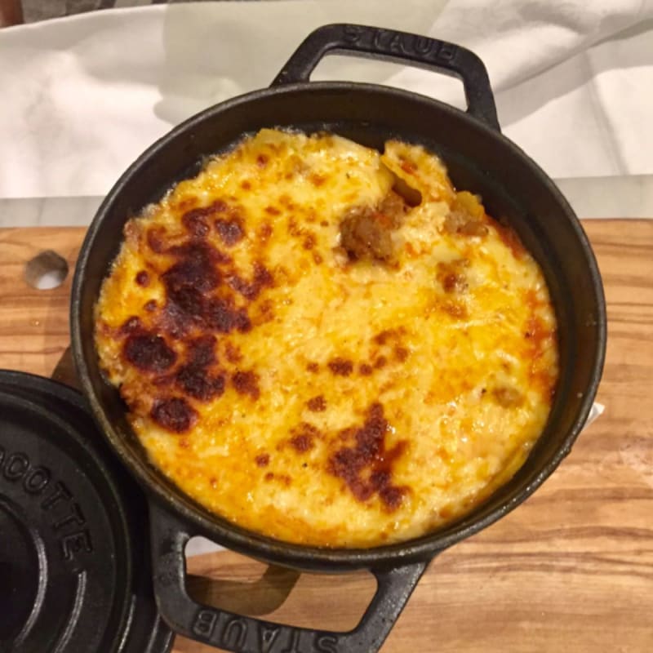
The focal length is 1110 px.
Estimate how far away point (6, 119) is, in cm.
42.5
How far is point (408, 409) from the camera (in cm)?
29.8
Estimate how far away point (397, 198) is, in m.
0.322
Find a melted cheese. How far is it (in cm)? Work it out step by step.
Pixel: (327, 345)
Endpoints: (112, 270), (546, 417)
Size in pixels = √((546 - 112)² + (417 - 270)²) = 458 px
Real size ≈ 12.6 cm
Distance = focal length · real size / size in pixels = 1110 · 12.6 / 458 = 30.5 cm
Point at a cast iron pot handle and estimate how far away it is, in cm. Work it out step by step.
Pixel: (257, 628)
Endpoints: (154, 584), (392, 626)
Size in pixels = √((392 - 154)² + (626 - 584)²) = 242 px
Real size ≈ 6.0 cm
Distance = focal length · real size / size in pixels = 1110 · 6.0 / 242 = 27.5 cm
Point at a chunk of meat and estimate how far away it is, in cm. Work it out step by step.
Pixel: (373, 228)
Endpoints: (348, 255), (402, 197)
Size in pixels = √((402 - 348)² + (255 - 197)²) = 79 px
Real size ≈ 2.2 cm
Distance = focal length · real size / size in pixels = 1110 · 2.2 / 79 = 30.9 cm
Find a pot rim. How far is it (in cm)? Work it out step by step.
Pixel: (303, 551)
Endpoints: (115, 184), (490, 522)
Size in pixels = √((490 - 115)² + (522 - 184)²) = 505 px
Real size ≈ 12.6 cm
Distance = focal length · real size / size in pixels = 1110 · 12.6 / 505 = 27.7 cm
